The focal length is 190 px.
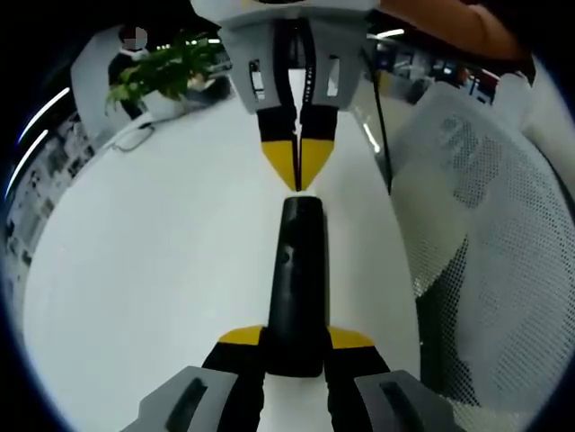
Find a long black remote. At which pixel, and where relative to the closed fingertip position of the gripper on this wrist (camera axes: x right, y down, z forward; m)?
(297, 270), offset (0.003, -0.024, 0.004)

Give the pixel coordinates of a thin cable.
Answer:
(136, 137)

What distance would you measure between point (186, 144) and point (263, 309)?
346 millimetres

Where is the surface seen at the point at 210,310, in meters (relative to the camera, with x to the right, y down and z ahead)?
(-0.068, 0.061, 0.131)

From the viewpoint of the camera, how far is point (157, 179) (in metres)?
0.24

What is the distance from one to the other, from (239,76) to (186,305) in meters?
0.17

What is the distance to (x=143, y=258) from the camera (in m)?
0.16

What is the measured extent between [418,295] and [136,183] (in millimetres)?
445

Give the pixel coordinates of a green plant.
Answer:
[167,72]

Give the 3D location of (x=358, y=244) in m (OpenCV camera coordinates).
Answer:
(0.054, 0.011, 0.162)

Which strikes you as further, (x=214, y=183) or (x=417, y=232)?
(x=214, y=183)

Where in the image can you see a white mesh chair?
(485,234)

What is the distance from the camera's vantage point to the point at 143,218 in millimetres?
191

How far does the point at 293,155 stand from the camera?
11.4cm

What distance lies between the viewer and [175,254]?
0.16m

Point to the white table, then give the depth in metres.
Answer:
(153,270), 0.148 metres

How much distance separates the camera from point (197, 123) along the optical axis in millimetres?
372

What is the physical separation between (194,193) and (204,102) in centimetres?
45.2

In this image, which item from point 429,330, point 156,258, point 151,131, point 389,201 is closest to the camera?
point 429,330

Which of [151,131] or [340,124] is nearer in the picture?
[340,124]

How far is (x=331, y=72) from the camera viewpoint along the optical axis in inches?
3.10

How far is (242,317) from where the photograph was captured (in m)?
0.13
